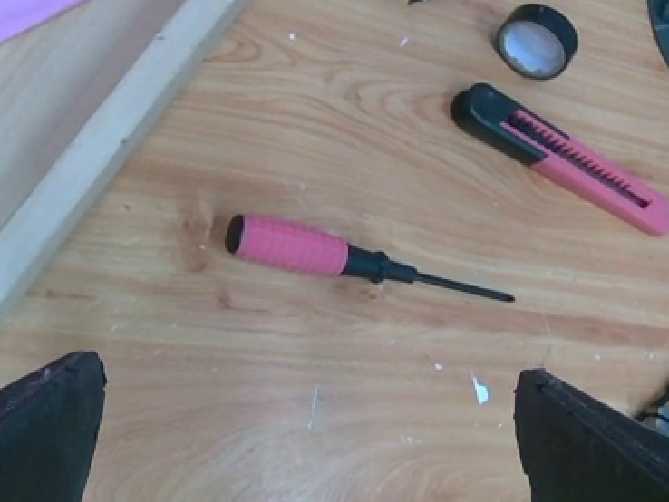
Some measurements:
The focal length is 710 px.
Query: Range to the spot at pixel (33, 314)? (in mm) Answer in a sentence.
Result: In this image, the depth of the spot at pixel (33, 314) is roughly 294 millimeters.
Query: Range to the pink utility knife seen at (562, 158)? (in mm) Answer in a sentence.
Result: In this image, the depth of the pink utility knife seen at (562, 158) is roughly 400 millimeters.
Query: Range to the pink-handled screwdriver seen at (343, 256)? (in mm) Answer in a sentence.
Result: In this image, the depth of the pink-handled screwdriver seen at (343, 256) is roughly 334 millimeters.
Query: Range to the spot at pixel (17, 470)? (in mm) Answer in a sentence.
Result: In this image, the depth of the spot at pixel (17, 470) is roughly 103 millimeters.
Query: Range to the spot at pixel (582, 357)? (in mm) Answer in a sentence.
Result: In this image, the depth of the spot at pixel (582, 357) is roughly 400 millimeters.
Query: Range to the spot at pixel (466, 164)? (in mm) Answer in a sentence.
Result: In this image, the depth of the spot at pixel (466, 164) is roughly 392 millimeters.
